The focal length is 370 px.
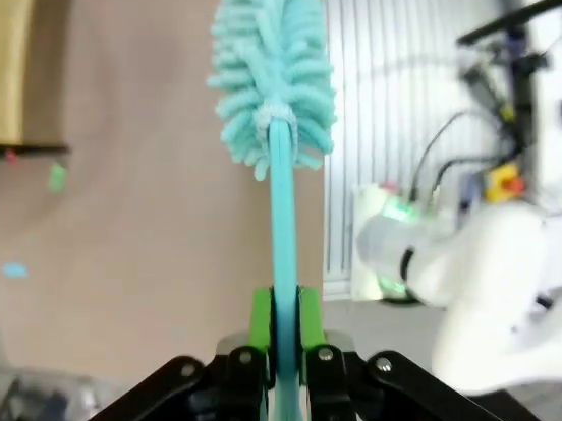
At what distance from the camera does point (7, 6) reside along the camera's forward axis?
31.4 cm

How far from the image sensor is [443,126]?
28.60 inches

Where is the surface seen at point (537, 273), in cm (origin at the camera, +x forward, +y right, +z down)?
(35.0, 29.4, 7.3)

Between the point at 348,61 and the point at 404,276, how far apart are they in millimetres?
421

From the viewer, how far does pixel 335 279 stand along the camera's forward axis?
737 millimetres

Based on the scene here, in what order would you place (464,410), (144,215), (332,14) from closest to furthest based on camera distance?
(464,410), (144,215), (332,14)

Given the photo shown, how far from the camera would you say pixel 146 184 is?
527 mm

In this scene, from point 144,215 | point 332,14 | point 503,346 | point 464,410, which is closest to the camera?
point 464,410

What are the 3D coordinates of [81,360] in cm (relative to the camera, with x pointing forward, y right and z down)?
(55.0, -34.9, 26.6)

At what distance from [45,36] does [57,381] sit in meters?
1.661

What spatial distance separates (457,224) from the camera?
0.759 metres

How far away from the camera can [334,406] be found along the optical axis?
82 mm

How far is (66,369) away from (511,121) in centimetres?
105.7

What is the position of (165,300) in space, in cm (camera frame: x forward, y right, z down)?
(55.6, -18.2, 14.3)

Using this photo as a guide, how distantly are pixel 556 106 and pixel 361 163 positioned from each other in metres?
0.495

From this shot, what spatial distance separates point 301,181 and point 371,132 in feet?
0.766

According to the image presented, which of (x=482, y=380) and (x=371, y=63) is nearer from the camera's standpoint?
(x=482, y=380)

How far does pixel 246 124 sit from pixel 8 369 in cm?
205.5

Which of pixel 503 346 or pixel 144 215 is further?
pixel 144 215

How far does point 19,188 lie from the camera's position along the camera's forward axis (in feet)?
1.626

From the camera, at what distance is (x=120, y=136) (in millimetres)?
512

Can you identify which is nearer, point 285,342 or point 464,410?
point 464,410

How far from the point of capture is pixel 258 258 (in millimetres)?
568
